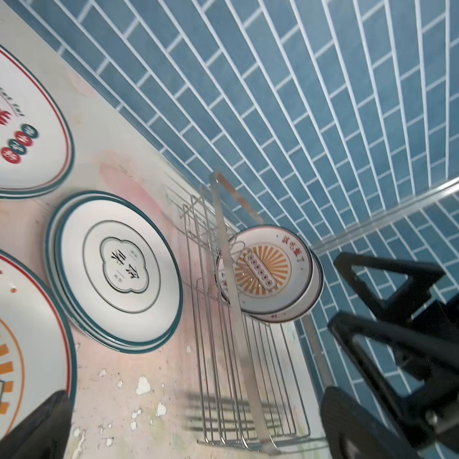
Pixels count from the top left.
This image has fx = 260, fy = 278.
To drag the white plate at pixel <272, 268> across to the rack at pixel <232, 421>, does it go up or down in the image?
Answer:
down
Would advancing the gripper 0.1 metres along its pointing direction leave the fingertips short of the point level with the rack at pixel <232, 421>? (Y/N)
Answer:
Y
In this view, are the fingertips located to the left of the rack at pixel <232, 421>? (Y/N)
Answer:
Y
